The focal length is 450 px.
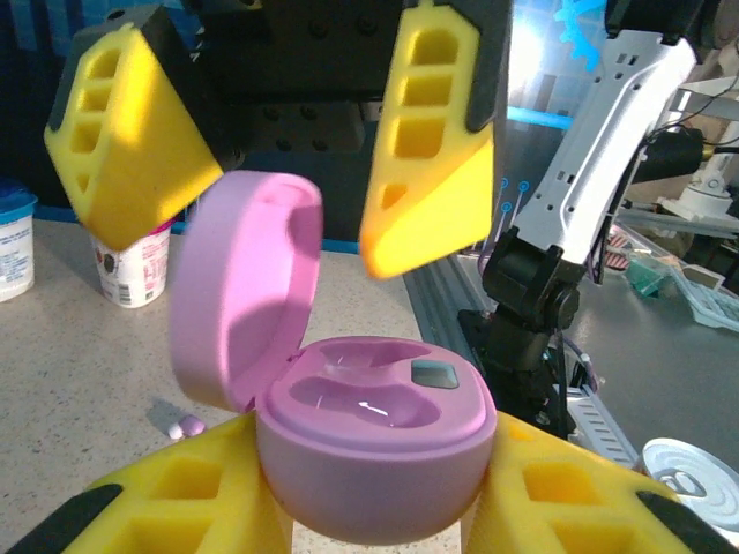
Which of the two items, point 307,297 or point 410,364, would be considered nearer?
point 410,364

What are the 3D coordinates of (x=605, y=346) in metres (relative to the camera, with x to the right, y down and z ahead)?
(0.306, 0.091, 0.578)

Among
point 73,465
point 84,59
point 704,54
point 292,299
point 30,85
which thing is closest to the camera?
point 292,299

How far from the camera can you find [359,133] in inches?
6.71

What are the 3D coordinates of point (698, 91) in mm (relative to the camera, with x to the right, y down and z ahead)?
(482, -271, 653)

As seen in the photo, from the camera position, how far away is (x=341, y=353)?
0.091m

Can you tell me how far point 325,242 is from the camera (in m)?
0.740

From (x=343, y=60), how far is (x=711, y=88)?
75.0 centimetres

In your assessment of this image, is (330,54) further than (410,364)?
Yes

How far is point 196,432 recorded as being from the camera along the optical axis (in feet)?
1.124

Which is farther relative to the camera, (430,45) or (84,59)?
(84,59)

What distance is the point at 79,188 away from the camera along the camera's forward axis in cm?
12.0

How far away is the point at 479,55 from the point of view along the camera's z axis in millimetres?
97

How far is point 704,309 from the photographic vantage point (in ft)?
2.172

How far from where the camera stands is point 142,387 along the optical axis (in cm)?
38.9

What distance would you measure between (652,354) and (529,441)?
616mm

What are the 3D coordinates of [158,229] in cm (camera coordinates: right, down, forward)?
(-21.3, -4.8, 45.3)

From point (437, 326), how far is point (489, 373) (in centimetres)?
10.0

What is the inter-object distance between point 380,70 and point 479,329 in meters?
0.438

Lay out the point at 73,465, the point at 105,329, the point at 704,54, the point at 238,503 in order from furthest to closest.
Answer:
the point at 105,329, the point at 704,54, the point at 73,465, the point at 238,503

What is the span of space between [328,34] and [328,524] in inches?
5.28

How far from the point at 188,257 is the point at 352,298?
51.7 centimetres

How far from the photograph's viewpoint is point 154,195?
5.52 inches
